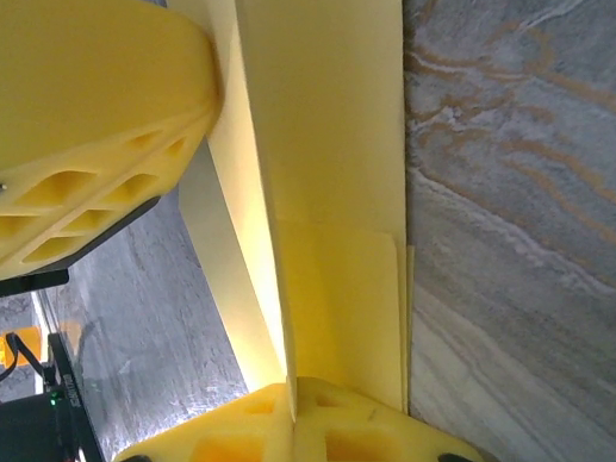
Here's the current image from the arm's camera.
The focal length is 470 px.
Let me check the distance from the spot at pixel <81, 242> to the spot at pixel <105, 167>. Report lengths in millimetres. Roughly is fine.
I get 37 millimetres.

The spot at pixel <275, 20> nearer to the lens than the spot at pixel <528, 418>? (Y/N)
N

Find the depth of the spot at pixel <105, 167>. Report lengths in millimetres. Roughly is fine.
The depth is 73 millimetres.

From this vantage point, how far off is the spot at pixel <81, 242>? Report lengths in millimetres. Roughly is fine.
Around 102 millimetres.

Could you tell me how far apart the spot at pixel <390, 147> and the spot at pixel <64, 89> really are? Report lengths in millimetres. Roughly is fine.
Roughly 52 millimetres.

